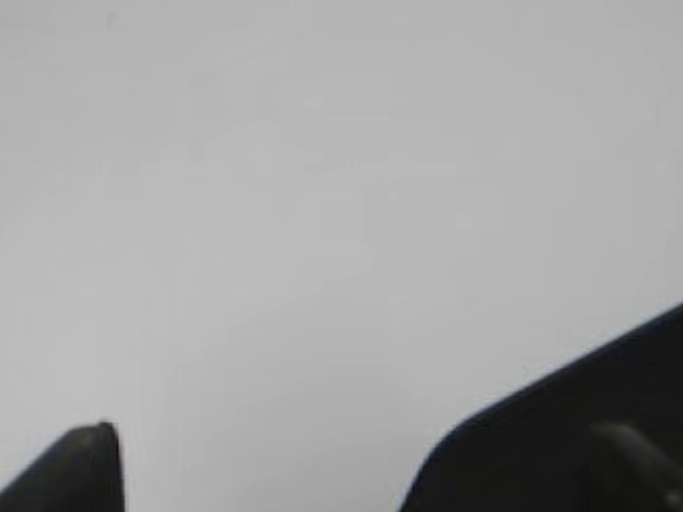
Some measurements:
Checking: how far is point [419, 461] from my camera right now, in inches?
I'd say 12.8 inches.

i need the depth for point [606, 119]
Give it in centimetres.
Looks like 37.7 centimetres.

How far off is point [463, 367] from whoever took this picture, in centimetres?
The depth is 33.8 centimetres.

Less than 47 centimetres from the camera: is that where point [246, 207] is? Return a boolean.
true

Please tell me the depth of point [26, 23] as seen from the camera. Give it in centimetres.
I'd estimate 38.4 centimetres.

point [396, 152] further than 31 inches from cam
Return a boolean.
false

